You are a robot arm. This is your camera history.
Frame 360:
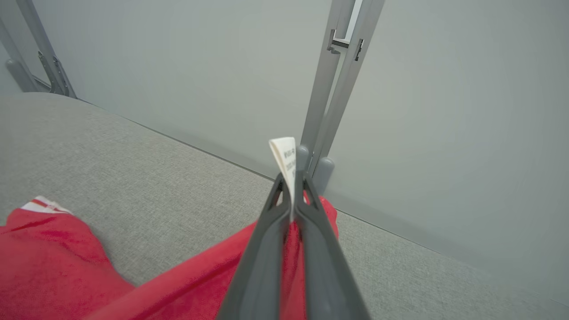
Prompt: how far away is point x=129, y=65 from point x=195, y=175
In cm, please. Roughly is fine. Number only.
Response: 58

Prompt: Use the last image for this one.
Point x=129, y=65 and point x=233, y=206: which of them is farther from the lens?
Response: point x=129, y=65

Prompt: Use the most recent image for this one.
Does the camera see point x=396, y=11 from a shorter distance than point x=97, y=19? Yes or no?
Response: yes

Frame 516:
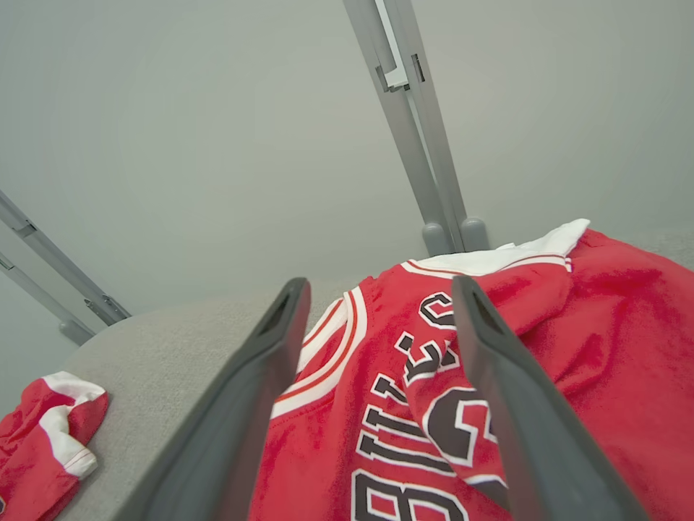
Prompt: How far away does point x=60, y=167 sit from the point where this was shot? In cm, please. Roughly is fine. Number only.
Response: 80

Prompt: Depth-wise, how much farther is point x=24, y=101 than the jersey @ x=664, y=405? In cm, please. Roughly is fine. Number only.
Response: 54

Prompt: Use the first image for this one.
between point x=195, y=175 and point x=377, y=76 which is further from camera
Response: point x=377, y=76

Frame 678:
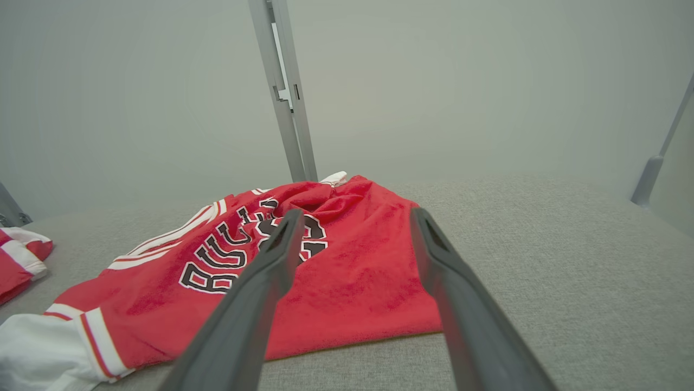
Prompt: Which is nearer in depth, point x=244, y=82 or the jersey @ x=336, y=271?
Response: jersey @ x=336, y=271

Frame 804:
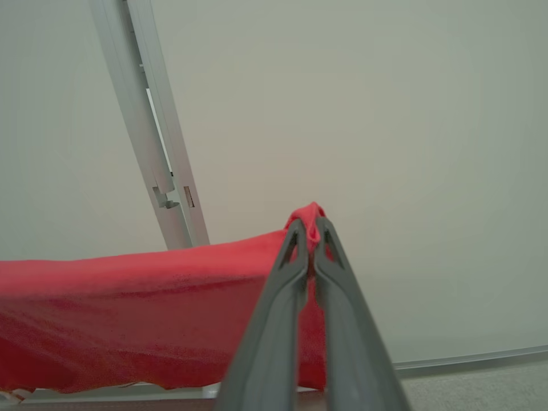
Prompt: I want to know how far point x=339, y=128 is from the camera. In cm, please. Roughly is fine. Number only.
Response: 41

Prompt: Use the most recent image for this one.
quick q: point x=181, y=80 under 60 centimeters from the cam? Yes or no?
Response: yes

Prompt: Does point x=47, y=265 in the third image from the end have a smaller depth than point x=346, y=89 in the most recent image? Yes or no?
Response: no

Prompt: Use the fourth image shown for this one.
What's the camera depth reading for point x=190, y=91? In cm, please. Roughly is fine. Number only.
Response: 41

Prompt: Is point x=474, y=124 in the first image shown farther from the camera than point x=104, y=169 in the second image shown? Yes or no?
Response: no

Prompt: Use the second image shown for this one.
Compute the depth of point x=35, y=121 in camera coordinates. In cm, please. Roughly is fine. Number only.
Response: 73

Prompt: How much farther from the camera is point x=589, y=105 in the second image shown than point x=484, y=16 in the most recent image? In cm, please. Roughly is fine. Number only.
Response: 10

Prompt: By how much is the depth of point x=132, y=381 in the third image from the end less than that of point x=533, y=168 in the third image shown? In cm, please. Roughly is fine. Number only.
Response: 34

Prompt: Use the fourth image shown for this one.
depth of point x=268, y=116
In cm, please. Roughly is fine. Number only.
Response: 41

